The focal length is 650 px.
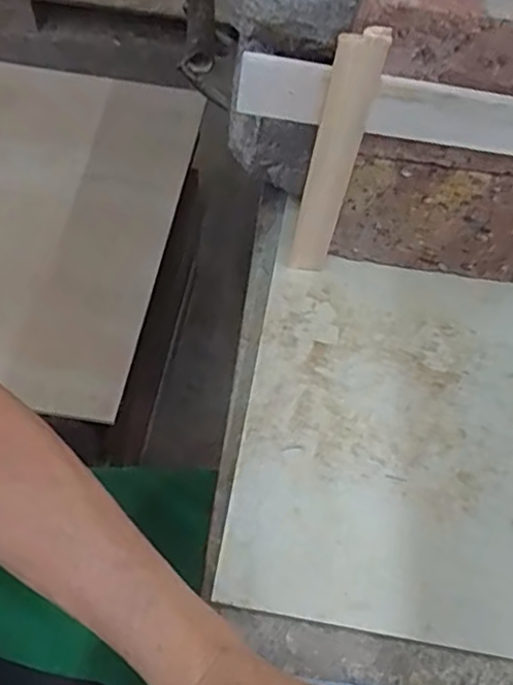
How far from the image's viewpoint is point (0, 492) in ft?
1.018

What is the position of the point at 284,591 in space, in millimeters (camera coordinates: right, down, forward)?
(16, 144, 364)

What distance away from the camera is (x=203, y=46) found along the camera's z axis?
51.3cm

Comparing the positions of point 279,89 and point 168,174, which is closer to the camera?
point 279,89

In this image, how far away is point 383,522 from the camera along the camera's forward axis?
398 mm

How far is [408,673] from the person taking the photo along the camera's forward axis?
14.02 inches

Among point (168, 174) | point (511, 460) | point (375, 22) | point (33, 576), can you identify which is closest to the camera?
point (33, 576)

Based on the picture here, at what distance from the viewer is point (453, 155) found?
1.423 feet

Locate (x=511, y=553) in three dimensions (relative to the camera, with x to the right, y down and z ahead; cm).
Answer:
(15.7, 13.0, 39.2)

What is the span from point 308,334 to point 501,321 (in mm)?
153

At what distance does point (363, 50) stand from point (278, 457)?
0.244m

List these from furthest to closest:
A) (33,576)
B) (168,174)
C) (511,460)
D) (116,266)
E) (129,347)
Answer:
(168,174) → (116,266) → (129,347) → (511,460) → (33,576)

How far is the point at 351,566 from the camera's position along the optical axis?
1.239ft

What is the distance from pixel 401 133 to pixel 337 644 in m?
0.310

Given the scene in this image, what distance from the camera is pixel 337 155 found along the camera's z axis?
0.433 m

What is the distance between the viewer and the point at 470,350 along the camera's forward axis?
0.483 metres

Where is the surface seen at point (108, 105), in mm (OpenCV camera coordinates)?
(-229, -365, 1024)

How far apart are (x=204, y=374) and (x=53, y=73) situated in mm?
573

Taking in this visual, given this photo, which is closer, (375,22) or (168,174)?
(375,22)

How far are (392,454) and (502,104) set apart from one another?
0.736 ft

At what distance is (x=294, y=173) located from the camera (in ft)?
1.706

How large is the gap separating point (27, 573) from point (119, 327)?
1.547 ft

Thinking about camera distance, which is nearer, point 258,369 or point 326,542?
point 326,542
